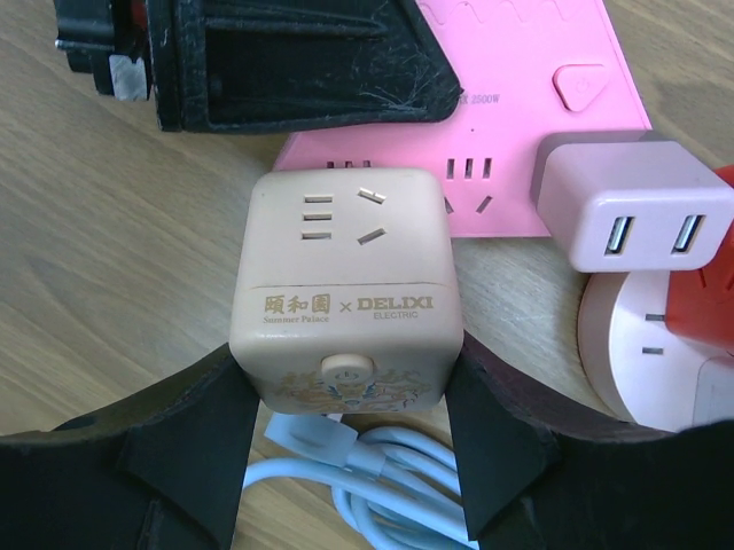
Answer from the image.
Moving the pink triangular socket block near (541, 69) toward the beige cube plug: is that a move to the left or to the right in this view?
left
Toward the pink triangular socket block near (541, 69), does the beige cube plug need to move up or down in the image?
up
Can you confirm whether the beige cube plug is wider than 3 centimetres? True or false?
true
